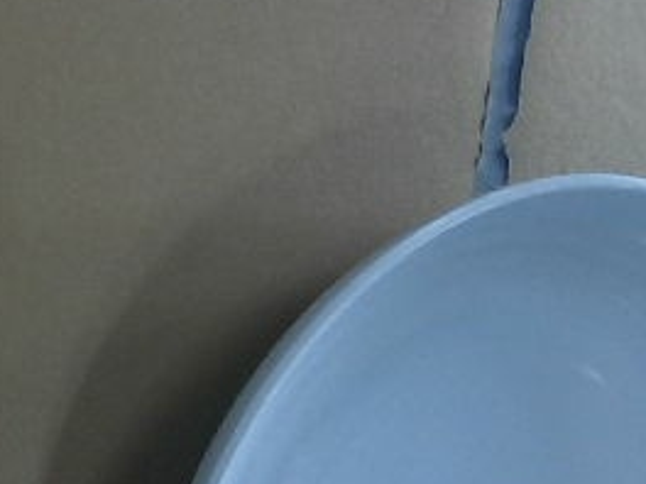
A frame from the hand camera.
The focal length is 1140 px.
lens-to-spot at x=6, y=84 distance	7.7 inches
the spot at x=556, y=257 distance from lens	10.3 inches
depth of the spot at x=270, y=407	8.1 inches
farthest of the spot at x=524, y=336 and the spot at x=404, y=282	the spot at x=524, y=336
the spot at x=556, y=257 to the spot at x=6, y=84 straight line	5.0 inches
